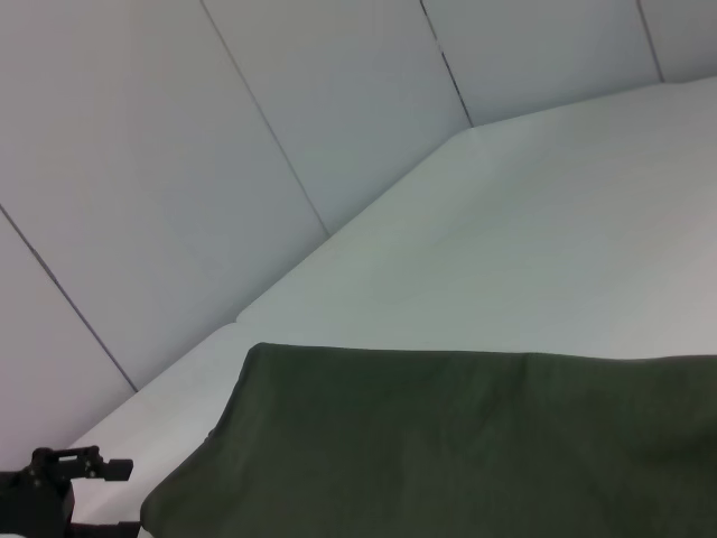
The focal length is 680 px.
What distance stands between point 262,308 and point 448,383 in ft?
1.514

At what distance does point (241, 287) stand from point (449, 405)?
56.1 centimetres

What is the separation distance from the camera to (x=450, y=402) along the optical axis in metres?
0.552

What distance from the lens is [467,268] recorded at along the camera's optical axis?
2.489ft

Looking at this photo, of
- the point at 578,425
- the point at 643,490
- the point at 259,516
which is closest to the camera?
the point at 643,490

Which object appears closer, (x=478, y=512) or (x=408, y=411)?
(x=478, y=512)

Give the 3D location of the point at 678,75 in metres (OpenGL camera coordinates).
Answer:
(0.437, 0.272, -0.955)

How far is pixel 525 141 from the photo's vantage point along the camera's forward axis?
3.436 feet

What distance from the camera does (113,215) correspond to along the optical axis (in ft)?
3.011

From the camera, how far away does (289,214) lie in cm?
108.3

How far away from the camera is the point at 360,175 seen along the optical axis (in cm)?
116.3

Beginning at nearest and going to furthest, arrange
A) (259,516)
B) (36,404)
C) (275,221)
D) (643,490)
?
(643,490)
(259,516)
(36,404)
(275,221)

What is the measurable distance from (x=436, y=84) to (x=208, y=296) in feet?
1.890

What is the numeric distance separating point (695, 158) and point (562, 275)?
0.216 metres

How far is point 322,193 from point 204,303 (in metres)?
0.267

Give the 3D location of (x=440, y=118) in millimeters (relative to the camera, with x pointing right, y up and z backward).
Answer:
(142, 283, -1264)

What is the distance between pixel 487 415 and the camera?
515 millimetres

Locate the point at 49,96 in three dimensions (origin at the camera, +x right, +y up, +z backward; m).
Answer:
(-0.394, 0.217, -0.858)

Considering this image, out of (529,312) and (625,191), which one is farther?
(625,191)

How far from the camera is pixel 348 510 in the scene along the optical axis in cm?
50.0

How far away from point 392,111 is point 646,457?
2.904 feet

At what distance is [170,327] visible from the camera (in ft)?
3.212

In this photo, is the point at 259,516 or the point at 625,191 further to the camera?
the point at 625,191
